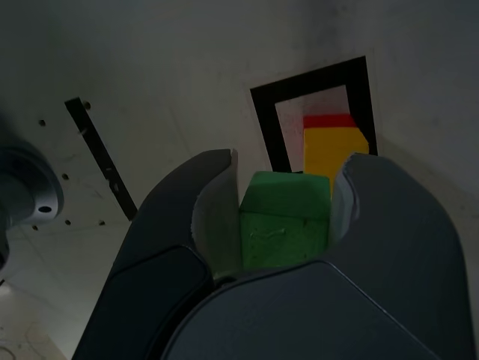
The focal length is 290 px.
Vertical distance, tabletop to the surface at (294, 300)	23 centimeters
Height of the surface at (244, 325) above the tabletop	23 centimeters
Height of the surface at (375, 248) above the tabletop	21 centimeters
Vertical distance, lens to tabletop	27 centimeters
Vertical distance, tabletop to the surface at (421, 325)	23 centimeters
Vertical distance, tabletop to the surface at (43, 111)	0 centimeters
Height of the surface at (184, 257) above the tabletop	22 centimeters
